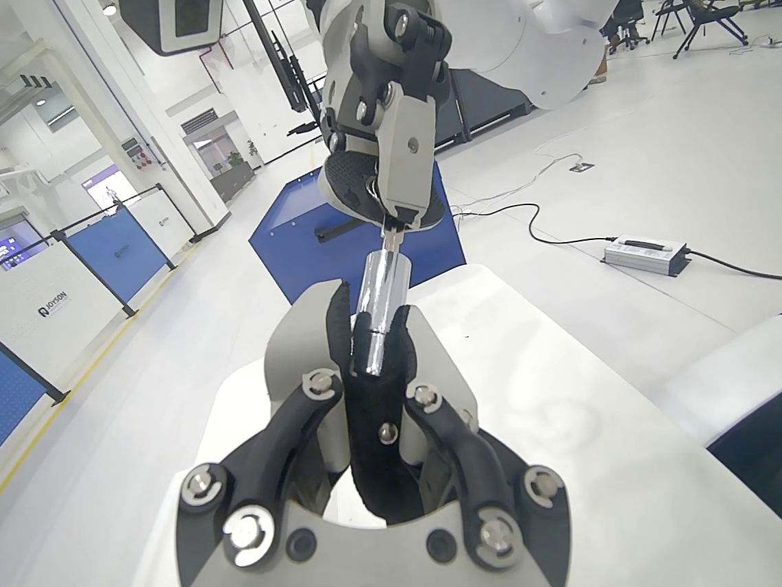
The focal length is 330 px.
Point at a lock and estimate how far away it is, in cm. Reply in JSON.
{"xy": [379, 321], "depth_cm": 12.0}
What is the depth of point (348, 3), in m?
0.152
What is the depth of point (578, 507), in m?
0.275
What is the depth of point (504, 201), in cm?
224.8
